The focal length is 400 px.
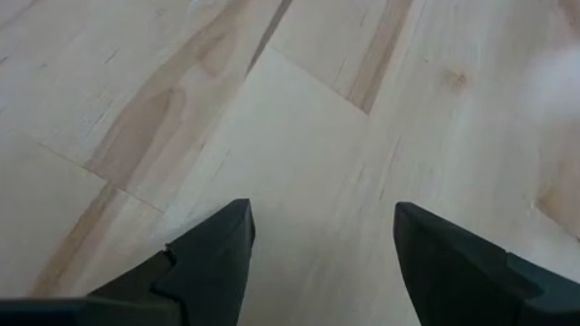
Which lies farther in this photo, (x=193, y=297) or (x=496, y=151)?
(x=496, y=151)

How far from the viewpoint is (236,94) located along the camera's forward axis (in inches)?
4.76

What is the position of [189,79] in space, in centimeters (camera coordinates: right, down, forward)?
(-3.0, -2.5, 11.5)

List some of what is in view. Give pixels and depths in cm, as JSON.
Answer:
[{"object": "bare table", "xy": [75, 70], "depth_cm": 10.1}]

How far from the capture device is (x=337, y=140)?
134mm

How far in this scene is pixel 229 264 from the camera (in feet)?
0.274

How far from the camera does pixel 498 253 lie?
76 millimetres

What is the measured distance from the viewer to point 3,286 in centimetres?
8.5

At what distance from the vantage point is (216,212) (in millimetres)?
99

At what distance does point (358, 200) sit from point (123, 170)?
0.073 metres

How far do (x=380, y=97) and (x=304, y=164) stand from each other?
0.045 meters

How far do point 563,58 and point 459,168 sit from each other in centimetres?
12.3

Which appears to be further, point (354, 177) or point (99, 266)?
point (354, 177)

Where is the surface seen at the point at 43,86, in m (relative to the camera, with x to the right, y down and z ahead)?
(-0.061, -0.019, 0.097)

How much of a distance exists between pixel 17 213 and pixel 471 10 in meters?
0.201

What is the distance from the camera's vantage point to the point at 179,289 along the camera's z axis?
0.204 feet

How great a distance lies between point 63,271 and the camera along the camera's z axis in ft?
0.296
